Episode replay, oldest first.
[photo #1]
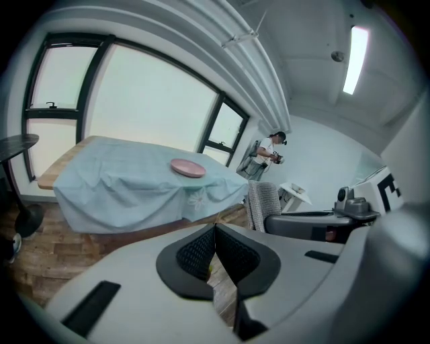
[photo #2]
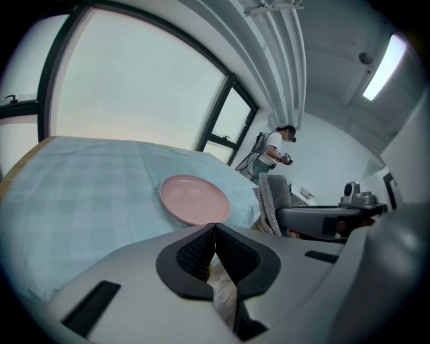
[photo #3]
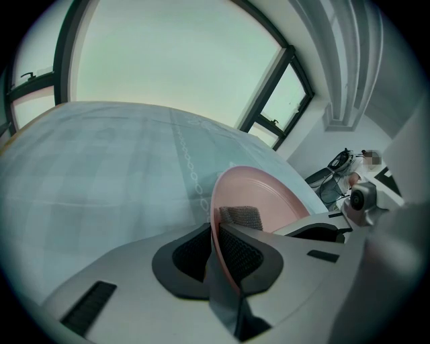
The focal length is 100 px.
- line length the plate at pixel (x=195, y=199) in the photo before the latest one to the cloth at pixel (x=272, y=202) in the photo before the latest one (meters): 0.29
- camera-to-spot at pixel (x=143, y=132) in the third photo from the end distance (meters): 1.09
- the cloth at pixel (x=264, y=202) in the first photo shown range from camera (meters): 0.13
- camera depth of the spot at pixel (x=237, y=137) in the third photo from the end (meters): 2.06
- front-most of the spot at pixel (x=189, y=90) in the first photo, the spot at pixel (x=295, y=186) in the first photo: spot at pixel (x=189, y=90) in the first photo
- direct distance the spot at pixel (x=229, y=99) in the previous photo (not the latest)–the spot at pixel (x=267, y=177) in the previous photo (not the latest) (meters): 1.47
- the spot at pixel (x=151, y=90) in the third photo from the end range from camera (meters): 0.90
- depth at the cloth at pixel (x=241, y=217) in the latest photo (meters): 0.11
